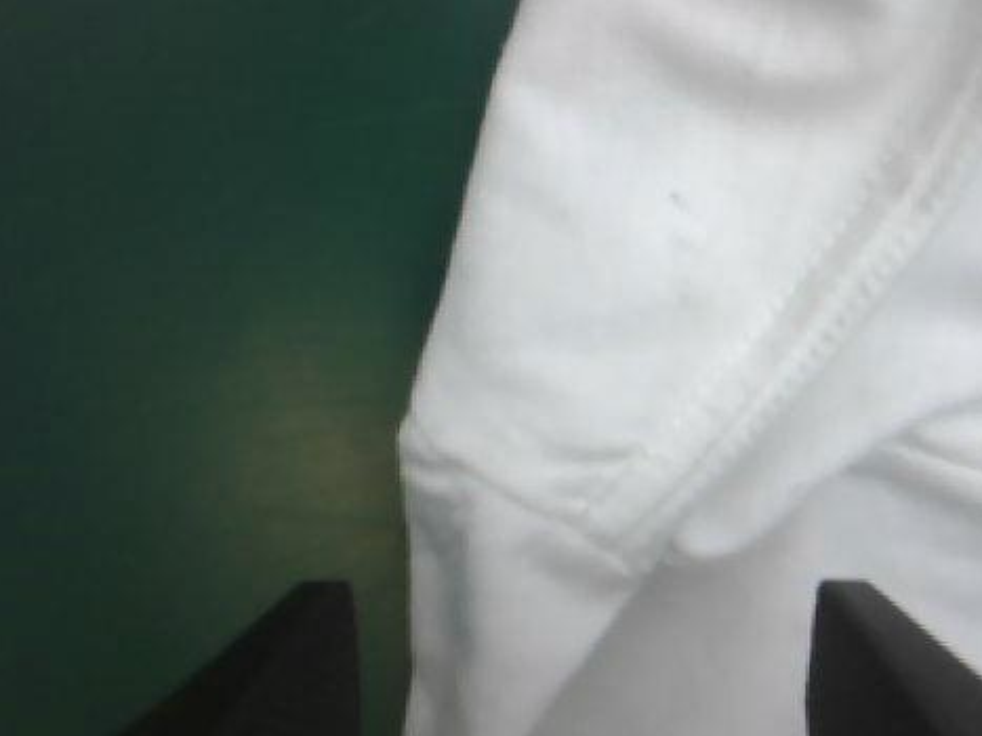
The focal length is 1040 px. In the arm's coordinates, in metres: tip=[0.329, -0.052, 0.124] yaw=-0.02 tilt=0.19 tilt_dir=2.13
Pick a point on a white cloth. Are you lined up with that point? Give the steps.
White cloth: at (856, 270)
Spot straight below the gripper: (608, 581)
Error right in the image ~ 0.032 m
Error up in the image ~ 0.042 m
Image right, in the arm's axes = (cos(yaw), sin(yaw)) = (cos(-0.02), sin(-0.02)) = (1.000, -0.020)
Image up, in the arm's axes = (-sin(yaw), cos(yaw)) = (0.020, 1.000)
Move = error right * image right + error up * image up = 0.032 * (1.000, -0.020) + 0.042 * (0.020, 1.000) = (0.033, 0.041) m
Goal = tip + move = (0.329, -0.052) + (0.033, 0.041) = (0.362, -0.011) m
Length of the move = sqrt(0.033**2 + 0.041**2) = 0.053 m
Lined up (within 0.02 m)? 0.053 >= 0.02, so no
